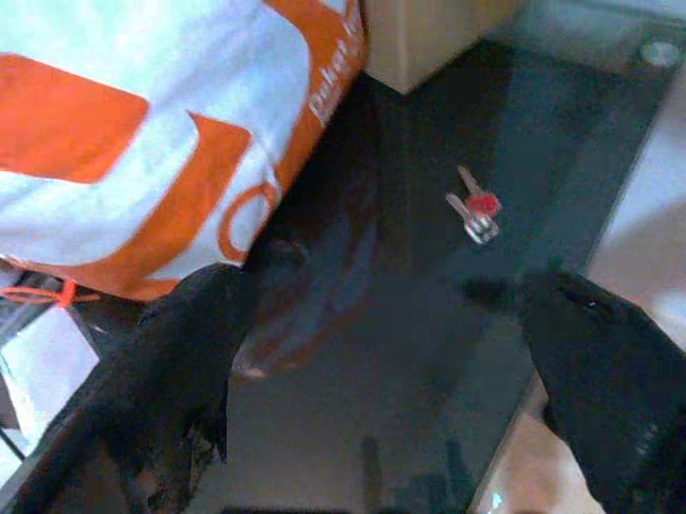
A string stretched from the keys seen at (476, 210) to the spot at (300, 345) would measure 6 in.
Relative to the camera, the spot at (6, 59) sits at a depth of 6 in.
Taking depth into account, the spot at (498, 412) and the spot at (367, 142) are 9 in apart.
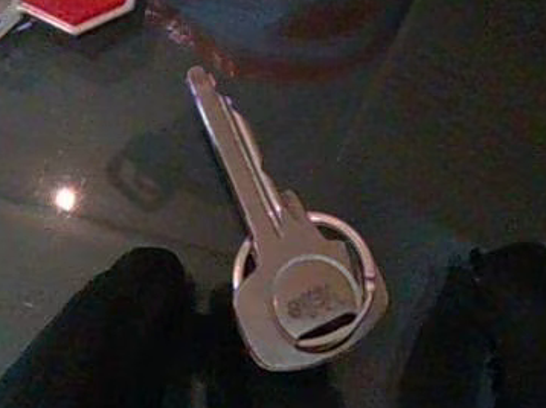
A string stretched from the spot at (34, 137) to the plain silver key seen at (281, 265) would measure 2 in.
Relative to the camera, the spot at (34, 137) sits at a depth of 5 in.
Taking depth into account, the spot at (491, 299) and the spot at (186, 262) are 2 in apart.
